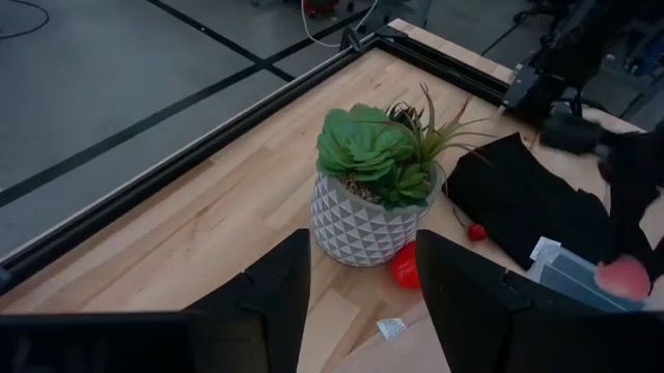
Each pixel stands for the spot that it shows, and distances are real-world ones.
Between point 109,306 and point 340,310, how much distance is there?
0.242 m

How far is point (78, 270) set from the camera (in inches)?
14.18

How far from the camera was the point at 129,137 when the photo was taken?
5.339ft

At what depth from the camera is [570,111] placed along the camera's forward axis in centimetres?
65.5

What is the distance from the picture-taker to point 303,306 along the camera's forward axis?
93 millimetres

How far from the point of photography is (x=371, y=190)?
0.334m

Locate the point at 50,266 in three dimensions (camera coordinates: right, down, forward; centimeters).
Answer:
(-30.7, 8.4, 35.9)

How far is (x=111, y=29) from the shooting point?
2.158 meters

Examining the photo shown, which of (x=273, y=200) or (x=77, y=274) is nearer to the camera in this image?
(x=77, y=274)

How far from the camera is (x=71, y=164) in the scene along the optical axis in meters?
1.480

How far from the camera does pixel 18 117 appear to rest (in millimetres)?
1592

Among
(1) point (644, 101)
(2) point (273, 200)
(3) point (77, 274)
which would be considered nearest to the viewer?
(3) point (77, 274)

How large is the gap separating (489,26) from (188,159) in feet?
11.569

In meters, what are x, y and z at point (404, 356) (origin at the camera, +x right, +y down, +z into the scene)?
(0.073, 0.175, 0.348)

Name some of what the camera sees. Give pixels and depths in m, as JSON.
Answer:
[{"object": "spiky green plant", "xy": [379, 180], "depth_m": 0.329}]

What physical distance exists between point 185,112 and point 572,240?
5.951 feet

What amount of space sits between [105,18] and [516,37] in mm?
3345

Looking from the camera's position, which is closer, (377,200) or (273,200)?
(377,200)
